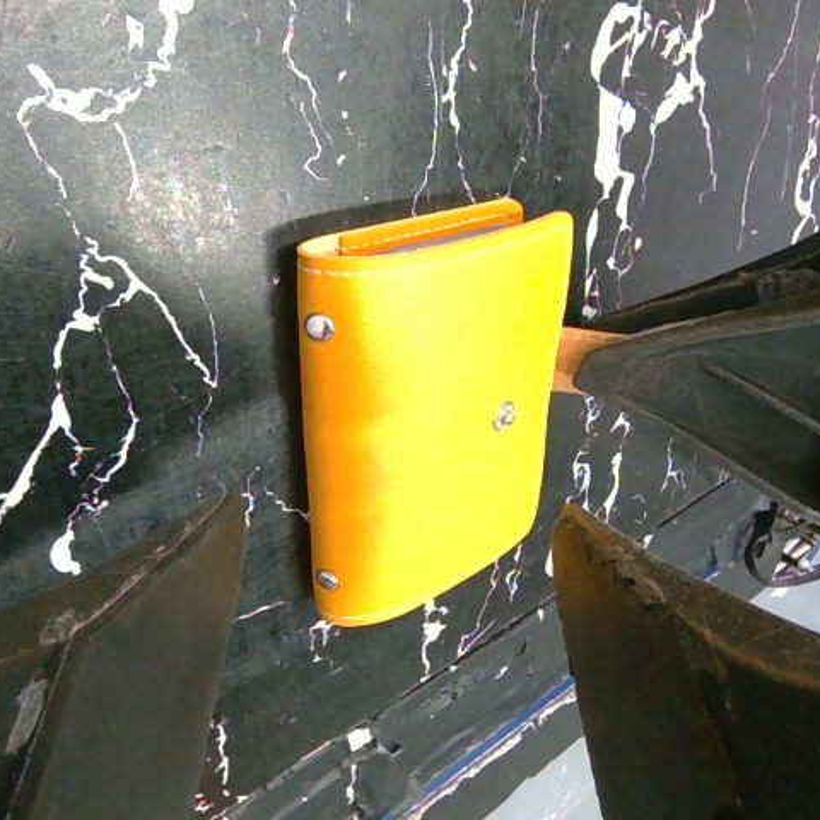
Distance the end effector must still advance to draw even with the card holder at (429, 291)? It's 0.044 metres.
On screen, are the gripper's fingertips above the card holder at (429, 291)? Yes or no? No.
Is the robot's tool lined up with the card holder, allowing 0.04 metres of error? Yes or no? Yes
